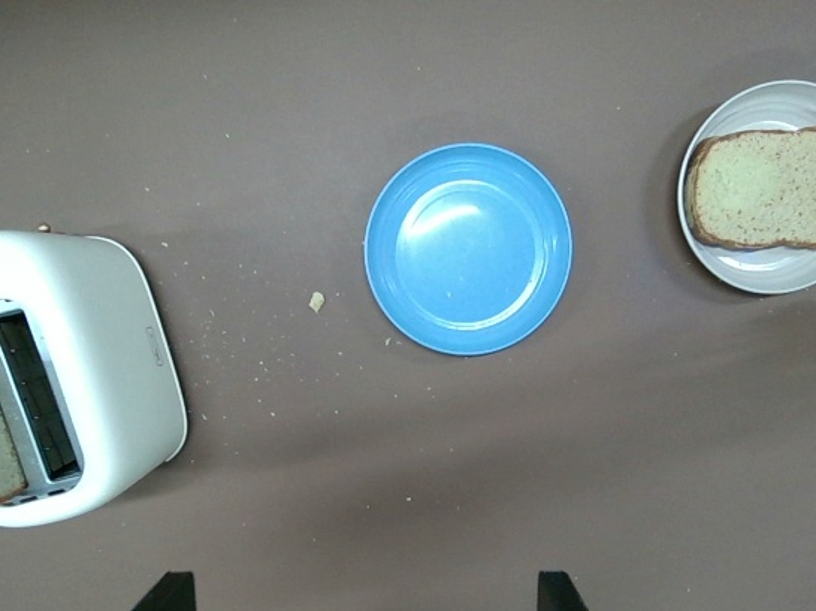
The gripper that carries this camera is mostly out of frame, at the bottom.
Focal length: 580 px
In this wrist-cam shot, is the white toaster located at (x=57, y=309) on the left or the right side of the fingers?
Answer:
left
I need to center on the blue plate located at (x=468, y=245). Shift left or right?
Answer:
right
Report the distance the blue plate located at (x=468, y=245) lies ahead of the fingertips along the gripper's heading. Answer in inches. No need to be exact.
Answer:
16 in
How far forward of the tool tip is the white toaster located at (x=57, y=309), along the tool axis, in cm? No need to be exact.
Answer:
26 cm
